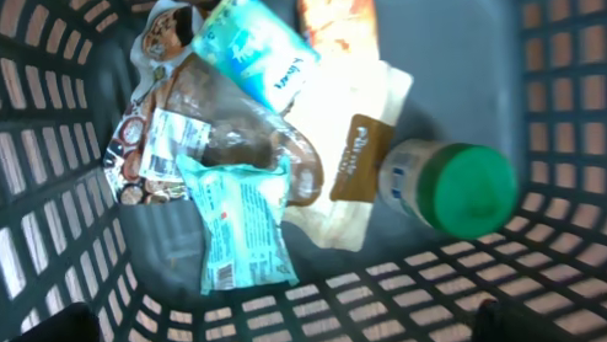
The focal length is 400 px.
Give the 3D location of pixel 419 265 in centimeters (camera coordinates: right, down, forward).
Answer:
(9.8, 8.0, 34.7)

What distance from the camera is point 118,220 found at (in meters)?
0.279

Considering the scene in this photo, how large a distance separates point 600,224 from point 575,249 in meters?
0.027

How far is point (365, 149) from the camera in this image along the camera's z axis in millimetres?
321

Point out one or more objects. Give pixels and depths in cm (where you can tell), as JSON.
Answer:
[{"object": "brown clear-wrapped snack", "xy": [231, 147]}, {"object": "teal packet", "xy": [242, 219], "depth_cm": 27.5}, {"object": "green cap", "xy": [458, 186], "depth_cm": 28.0}, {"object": "light blue pouch", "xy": [262, 53], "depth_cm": 26.0}, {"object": "orange packet", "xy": [338, 17], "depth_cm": 29.8}]

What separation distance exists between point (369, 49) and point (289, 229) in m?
0.157

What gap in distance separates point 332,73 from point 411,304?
179 millimetres

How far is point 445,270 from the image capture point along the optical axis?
0.334 m

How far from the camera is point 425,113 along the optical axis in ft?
1.189

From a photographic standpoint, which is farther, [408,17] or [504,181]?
[408,17]

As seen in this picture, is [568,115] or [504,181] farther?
[568,115]

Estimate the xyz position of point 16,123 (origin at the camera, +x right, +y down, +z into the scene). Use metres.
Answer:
(-0.126, -0.021, 0.165)

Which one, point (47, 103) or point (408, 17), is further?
point (408, 17)

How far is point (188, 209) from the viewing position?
313mm

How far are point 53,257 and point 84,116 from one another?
111 millimetres

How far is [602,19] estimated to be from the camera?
0.990 ft

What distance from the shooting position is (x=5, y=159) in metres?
0.154

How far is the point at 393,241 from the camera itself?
1.221 ft
